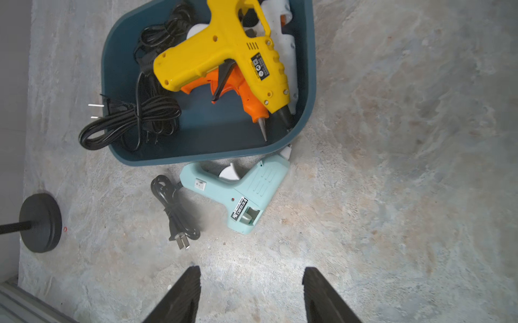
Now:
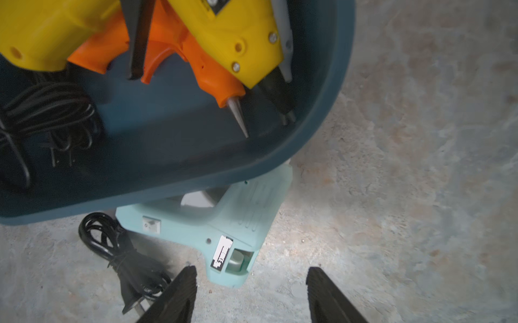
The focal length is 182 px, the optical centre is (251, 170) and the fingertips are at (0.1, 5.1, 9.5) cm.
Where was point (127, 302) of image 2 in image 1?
[172, 233]
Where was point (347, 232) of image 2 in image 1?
[320, 211]
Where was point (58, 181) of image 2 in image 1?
[145, 151]
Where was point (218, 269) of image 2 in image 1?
[235, 219]
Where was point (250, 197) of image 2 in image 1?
[262, 175]
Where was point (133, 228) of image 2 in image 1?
[188, 186]
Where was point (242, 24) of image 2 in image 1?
[272, 85]
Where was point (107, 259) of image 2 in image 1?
[164, 205]
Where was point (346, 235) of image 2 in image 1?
[319, 213]
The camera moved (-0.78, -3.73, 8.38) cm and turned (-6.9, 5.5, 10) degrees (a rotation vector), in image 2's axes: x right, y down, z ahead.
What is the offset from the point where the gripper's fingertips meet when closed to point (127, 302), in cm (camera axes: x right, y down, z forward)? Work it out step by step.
In image 1: (172, 233)
Lens distortion: small
With the camera's turn undone = (172, 233) rotated by (6.9, -5.5, -10) degrees = (164, 226)
Parallax in y = 226 - 302 = -76 px
Pixels from centre = 226 - 170 = 56 px
Depth = (focal length * move down - pixels from centre * move ahead) / parallax = (182 * (-3.73) - 56 * 8.38) / (-76) = (-678.86 - 469.28) / (-76) = -1148.14 / (-76) = 15.1 cm
Right of the camera ≈ -10.3 cm
Down from the camera ≈ 10.2 cm
From the fingertips = (right, down, depth) - fingertips = (-10.3, 10.2, 15.1) - (0.1, 5.1, 9.5) = (-10.4, 5.1, 5.6) cm
Between the fingers? no
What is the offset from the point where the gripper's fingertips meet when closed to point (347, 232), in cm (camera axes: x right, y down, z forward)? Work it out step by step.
In image 1: (320, 211)
Lens distortion: small
With the camera's turn undone = (320, 211) rotated by (6.9, -5.5, -10) degrees = (304, 177)
Parallax in y = 177 - 232 = -55 px
Pixels from centre = 177 - 170 = 7 px
Depth = (focal length * move down - pixels from centre * move ahead) / parallax = (182 * (-3.73) - 7 * 8.38) / (-55) = (-678.86 - 58.66) / (-55) = -737.52 / (-55) = 13.4 cm
Right of the camera ≈ 7.2 cm
Down from the camera ≈ 4.2 cm
From the fingertips = (right, down, depth) - fingertips = (7.2, 4.2, 13.4) - (0.1, 5.1, 9.5) = (7.1, -0.9, 3.9) cm
Between the fingers? no
